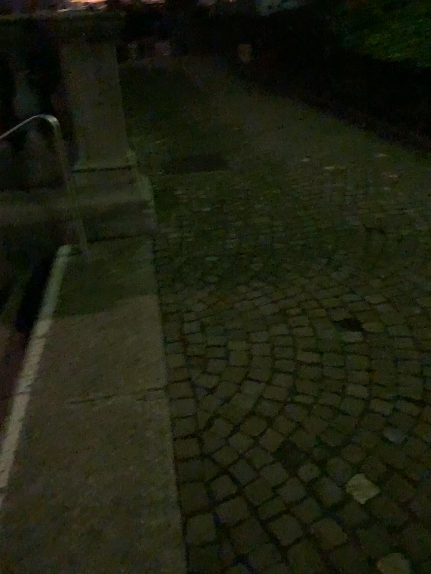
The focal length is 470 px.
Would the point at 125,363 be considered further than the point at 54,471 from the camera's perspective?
Yes

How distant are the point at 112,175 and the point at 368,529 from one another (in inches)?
108

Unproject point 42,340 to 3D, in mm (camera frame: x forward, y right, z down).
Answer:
(2416, -875, 306)

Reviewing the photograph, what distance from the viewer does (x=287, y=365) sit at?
2.14 metres

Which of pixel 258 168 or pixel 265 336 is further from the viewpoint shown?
pixel 258 168

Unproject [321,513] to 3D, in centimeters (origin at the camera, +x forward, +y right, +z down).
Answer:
(148, 33, 73)

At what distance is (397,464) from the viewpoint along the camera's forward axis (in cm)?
163

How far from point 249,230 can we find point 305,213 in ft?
1.75

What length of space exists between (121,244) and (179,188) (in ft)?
4.07

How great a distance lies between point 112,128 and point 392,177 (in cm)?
251

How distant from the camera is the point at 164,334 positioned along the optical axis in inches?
94.1

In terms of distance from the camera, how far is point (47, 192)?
3.37 metres

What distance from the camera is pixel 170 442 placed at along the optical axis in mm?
1766

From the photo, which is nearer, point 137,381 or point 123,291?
point 137,381

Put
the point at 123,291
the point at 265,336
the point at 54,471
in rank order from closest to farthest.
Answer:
1. the point at 54,471
2. the point at 265,336
3. the point at 123,291

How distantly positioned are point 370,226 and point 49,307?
222cm

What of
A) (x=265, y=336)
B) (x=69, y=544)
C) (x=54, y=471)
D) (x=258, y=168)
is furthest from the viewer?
(x=258, y=168)

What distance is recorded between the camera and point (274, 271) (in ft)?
9.59

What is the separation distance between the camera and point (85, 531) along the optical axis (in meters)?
1.47

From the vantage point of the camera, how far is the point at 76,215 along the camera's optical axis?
339 cm

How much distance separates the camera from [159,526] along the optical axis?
1.47m

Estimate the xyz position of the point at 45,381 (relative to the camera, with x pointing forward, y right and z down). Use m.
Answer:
(2.14, -0.76, 0.45)

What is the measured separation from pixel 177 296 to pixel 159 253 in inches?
22.6
